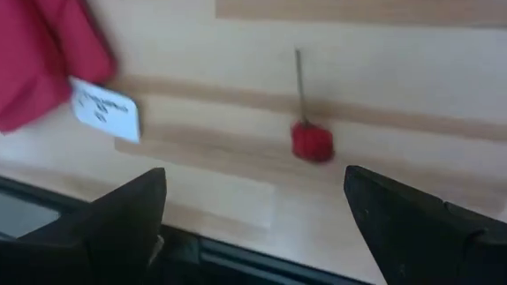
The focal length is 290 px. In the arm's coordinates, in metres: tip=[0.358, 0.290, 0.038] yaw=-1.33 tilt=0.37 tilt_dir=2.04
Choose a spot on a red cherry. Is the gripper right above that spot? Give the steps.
Red cherry: at (312, 140)
Spot straight below the gripper: (280, 128)
Offset right in the image: about 0.018 m
Offset up in the image: about 0.005 m, ignoring height (the point only appears below the landing spot because of the viewpoint)
Image right, in the arm's axes = (cos(yaw), sin(yaw)) = (cos(-1.33), sin(-1.33)) = (0.238, -0.971)
Image up, in the arm's axes = (-sin(yaw), cos(yaw)) = (0.971, 0.238)
Move = offset right * image right + offset up * image up = 0.018 * (0.238, -0.971) + 0.005 * (0.971, 0.238) = (0.009, -0.016) m
Target = tip + move = (0.358, 0.290) + (0.009, -0.016) = (0.367, 0.274) m
Length of the move = sqrt(0.009^2 + (-0.016)^2) = 0.018 m
Lined up (within 0.02 m)? 0.018 < 0.02, so yes
